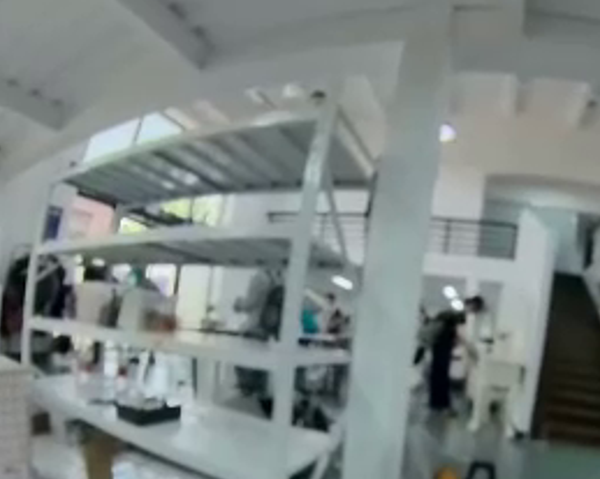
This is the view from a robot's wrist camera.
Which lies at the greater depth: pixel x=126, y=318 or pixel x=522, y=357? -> pixel x=522, y=357
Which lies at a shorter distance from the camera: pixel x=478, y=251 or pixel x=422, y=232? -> pixel x=422, y=232
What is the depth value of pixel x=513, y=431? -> about 7.9 feet
